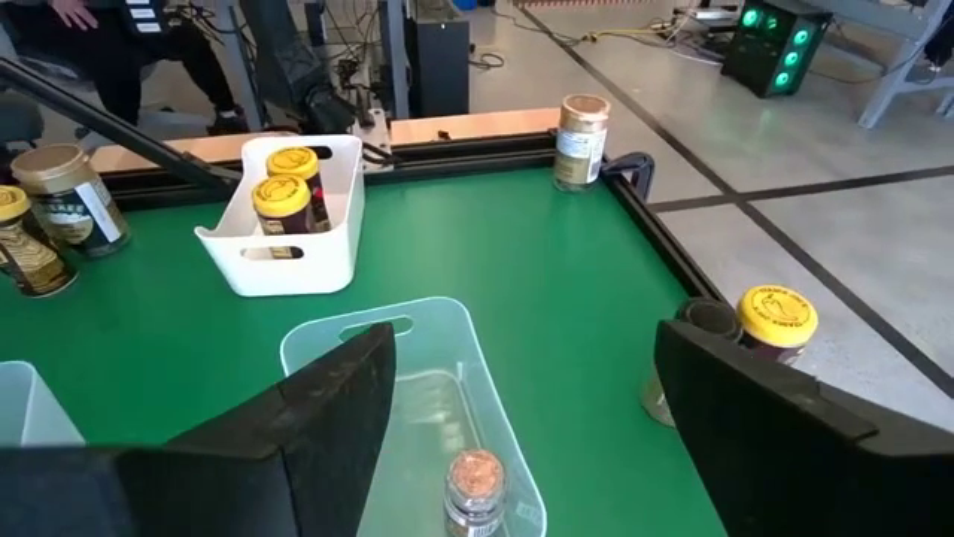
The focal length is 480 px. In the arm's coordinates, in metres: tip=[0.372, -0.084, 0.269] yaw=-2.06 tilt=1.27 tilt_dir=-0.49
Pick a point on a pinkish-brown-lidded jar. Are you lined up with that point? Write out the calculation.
Pinkish-brown-lidded jar: pixel (476, 485)
Going straight down, the gripper lands: below the image
Gap right in the image ≈ -0.007 m
Gap up in the image ≈ 0.077 m
Image right, in the arm's axes = (cos(yaw), sin(yaw)) = (cos(-2.06), sin(-2.06)) = (-0.470, -0.883)
Image up, in the arm's axes = (-sin(yaw), cos(yaw)) = (0.883, -0.470)
Move = gap right × image right + gap up × image up = -0.007 × (-0.470, -0.883) + 0.077 × (0.883, -0.470) = (0.071, -0.030) m
Target = tip + move = (0.372, -0.084) + (0.071, -0.030) = (0.443, -0.114) m
Distance to move = √(0.071² + (-0.030)²) = 0.077 m
Lined up (within 0.02 m)? 0.077 ≥ 0.02, so no
